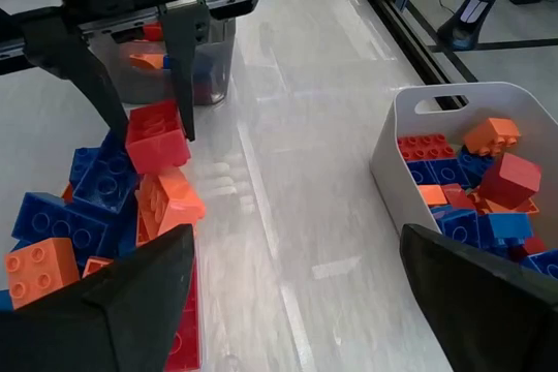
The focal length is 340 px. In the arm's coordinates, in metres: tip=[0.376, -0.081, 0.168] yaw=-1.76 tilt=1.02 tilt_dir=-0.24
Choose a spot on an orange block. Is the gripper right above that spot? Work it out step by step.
Orange block: at (40, 265)
Where the gripper would land: (257, 353)
Offset right in the image ≈ -0.135 m
Offset up in the image ≈ 0.030 m
Image right, in the arm's axes = (cos(yaw), sin(yaw)) = (cos(-1.76), sin(-1.76)) = (-0.188, -0.982)
Image up, in the arm's axes = (-sin(yaw), cos(yaw)) = (0.982, -0.188)
Move = offset right × image right + offset up × image up = -0.135 × (-0.188, -0.982) + 0.030 × (0.982, -0.188) = (0.055, 0.127) m
Goal = tip + move = (0.376, -0.081) + (0.055, 0.127) = (0.431, 0.046) m
Length of the move = √(0.055² + 0.127²) = 0.138 m
Lined up (within 0.02 m)? 0.138 ≥ 0.02, so no
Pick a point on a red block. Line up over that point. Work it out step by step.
Red block: at (512, 179)
Where the gripper would land: (257, 353)
Offset right in the image ≈ 0.199 m
Offset up in the image ≈ 0.119 m
Image right, in the arm's axes = (cos(yaw), sin(yaw)) = (cos(-1.76), sin(-1.76)) = (-0.188, -0.982)
Image up, in the arm's axes = (-sin(yaw), cos(yaw)) = (0.982, -0.188)
Move = offset right × image right + offset up × image up = 0.199 × (-0.188, -0.982) + 0.119 × (0.982, -0.188) = (0.079, -0.218) m
Goal = tip + move = (0.376, -0.081) + (0.079, -0.218) = (0.455, -0.299) m
Length of the move = √(0.079² + (-0.218)²) = 0.232 m
Lined up before the move (within 0.02 m)? 0.232 ≥ 0.02, so no
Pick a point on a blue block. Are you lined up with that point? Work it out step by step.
Blue block: at (548, 262)
Where the gripper would land: (257, 353)
Offset right in the image ≈ 0.214 m
Offset up in the image ≈ 0.056 m
Image right, in the arm's axes = (cos(yaw), sin(yaw)) = (cos(-1.76), sin(-1.76)) = (-0.188, -0.982)
Image up, in the arm's axes = (-sin(yaw), cos(yaw)) = (0.982, -0.188)
Move = offset right × image right + offset up × image up = 0.214 × (-0.188, -0.982) + 0.056 × (0.982, -0.188) = (0.015, -0.221) m
Goal = tip + move = (0.376, -0.081) + (0.015, -0.221) = (0.391, -0.302) m
Length of the move = √(0.015² + (-0.221)²) = 0.222 m
Lined up (within 0.02 m)? 0.222 ≥ 0.02, so no
